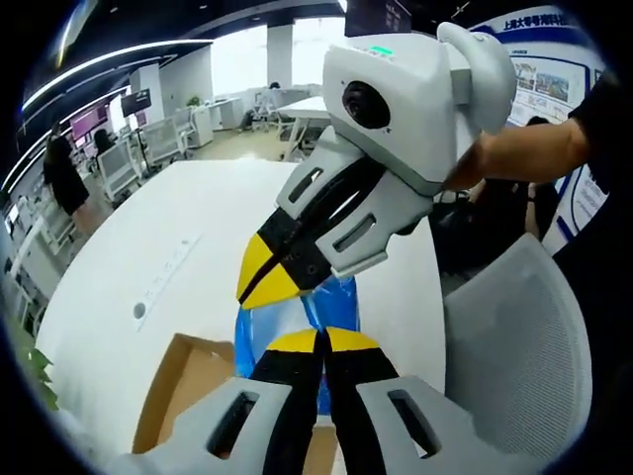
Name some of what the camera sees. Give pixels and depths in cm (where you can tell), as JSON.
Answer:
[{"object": "open cardboard shoe box", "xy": [185, 381], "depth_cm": 21.0}, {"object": "grey mesh chair", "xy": [514, 341]}]

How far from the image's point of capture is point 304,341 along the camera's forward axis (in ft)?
0.292

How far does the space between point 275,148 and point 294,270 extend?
127.61 inches

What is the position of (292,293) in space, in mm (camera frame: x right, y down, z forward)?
(-17, 31, 110)

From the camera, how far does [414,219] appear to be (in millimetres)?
98

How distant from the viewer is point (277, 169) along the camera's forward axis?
72.6 cm

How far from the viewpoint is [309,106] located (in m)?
1.996

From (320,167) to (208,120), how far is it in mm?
4439

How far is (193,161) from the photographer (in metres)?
0.840

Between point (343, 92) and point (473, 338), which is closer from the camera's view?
point (343, 92)

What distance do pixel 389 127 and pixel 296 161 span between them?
7.588 ft

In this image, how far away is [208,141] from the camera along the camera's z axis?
11.121 ft

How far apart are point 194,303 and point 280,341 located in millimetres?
349

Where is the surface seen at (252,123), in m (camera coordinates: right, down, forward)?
(-1.559, -2.462, 3.924)

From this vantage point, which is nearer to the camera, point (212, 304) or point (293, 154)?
point (212, 304)

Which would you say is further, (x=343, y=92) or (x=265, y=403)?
(x=343, y=92)

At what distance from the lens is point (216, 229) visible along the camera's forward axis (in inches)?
19.20

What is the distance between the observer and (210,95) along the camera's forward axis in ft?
12.915
